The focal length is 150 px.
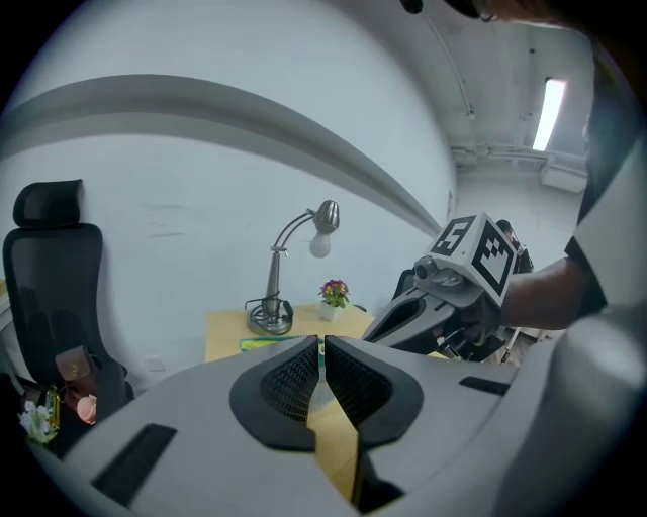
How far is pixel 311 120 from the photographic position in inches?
19.26

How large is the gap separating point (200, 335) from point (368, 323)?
74.6cm

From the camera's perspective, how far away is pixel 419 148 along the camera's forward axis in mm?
1101

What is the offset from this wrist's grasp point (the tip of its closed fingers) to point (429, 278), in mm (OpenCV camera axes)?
(113, -33, 42)

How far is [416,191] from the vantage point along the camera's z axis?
1163mm

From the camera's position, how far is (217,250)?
54.6 centimetres

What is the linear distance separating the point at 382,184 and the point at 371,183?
0.103m

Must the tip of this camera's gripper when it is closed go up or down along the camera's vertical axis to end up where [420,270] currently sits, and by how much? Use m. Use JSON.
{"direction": "up", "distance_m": 0.041}

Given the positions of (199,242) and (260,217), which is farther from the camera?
(260,217)

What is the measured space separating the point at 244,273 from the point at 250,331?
30.4 centimetres

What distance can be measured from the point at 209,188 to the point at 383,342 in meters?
0.693

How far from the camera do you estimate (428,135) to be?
121.4cm

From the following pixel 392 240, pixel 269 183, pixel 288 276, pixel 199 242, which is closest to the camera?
pixel 199 242

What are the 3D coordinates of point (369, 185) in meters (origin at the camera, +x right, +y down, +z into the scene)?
(0.334, -0.529, 0.988)

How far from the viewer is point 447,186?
6.124 ft

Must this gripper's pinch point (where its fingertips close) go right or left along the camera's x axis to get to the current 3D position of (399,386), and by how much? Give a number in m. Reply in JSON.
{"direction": "right", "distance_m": 0.021}

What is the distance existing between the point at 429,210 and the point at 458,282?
179.6 cm

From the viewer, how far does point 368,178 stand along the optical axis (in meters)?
0.955

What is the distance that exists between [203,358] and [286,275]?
61.3 cm

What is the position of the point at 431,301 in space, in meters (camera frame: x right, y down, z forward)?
(0.114, 0.043, 0.138)

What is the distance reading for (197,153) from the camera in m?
0.408

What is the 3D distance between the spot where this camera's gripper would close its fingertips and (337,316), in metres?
0.467

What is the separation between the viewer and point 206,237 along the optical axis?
51.1cm

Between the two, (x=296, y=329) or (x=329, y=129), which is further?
(x=329, y=129)

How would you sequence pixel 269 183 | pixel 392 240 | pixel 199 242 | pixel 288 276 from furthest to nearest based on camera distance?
pixel 392 240, pixel 288 276, pixel 269 183, pixel 199 242

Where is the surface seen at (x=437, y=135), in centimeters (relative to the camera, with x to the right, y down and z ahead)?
(153.0, -165.9, 140.0)

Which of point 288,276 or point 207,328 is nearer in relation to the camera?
point 207,328
